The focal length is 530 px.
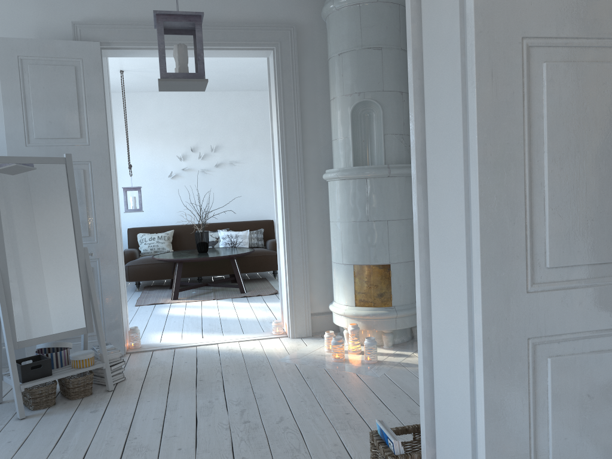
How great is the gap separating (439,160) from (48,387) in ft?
8.80

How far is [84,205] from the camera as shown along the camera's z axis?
3886 millimetres

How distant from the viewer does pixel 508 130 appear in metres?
1.25

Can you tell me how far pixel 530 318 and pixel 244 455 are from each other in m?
1.57

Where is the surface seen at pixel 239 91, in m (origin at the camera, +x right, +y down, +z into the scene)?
(-1.01, -2.25, 8.07)

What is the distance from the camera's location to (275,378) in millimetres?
3382

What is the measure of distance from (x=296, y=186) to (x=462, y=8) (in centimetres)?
300

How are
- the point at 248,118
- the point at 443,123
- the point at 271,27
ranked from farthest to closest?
the point at 248,118
the point at 271,27
the point at 443,123

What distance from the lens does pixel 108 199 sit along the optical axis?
394 cm

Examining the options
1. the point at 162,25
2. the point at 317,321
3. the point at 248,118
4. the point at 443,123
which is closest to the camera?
the point at 443,123

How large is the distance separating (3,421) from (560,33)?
3187 millimetres

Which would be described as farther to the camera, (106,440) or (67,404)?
(67,404)

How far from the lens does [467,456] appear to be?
1405 mm

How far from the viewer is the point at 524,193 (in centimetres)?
127

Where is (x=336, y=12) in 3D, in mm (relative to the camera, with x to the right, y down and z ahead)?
(225, -1655, 3874)

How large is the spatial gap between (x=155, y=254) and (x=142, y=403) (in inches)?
183

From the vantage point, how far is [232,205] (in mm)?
8155

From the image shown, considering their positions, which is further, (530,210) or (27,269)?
(27,269)

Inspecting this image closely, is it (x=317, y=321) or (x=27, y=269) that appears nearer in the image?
(x=27, y=269)

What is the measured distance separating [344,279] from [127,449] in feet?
6.51

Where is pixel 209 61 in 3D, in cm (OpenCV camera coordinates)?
(-115, -211, 629)

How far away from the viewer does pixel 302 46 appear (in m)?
4.25

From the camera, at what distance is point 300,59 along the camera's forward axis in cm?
425
